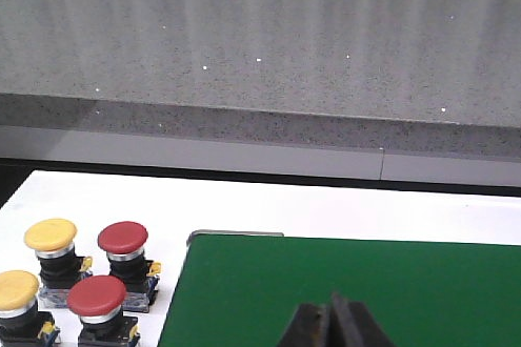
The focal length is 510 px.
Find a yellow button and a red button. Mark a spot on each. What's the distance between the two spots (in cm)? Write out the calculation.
Yellow button: pixel (14, 288), depth ~ 36.2 cm
Red button: pixel (123, 237), depth ~ 41.6 cm
Gap in the image plane ~ 6.4 cm
Depth gap = 41.6 - 36.2 = 5.4 cm
Total distance = sqrt(gap in the image plane**2 + depth gap**2) = sqrt(6.4**2 + 5.4**2) = 8.4 cm
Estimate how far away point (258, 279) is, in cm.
39.5
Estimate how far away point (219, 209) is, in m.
0.579
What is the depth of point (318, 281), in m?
0.397
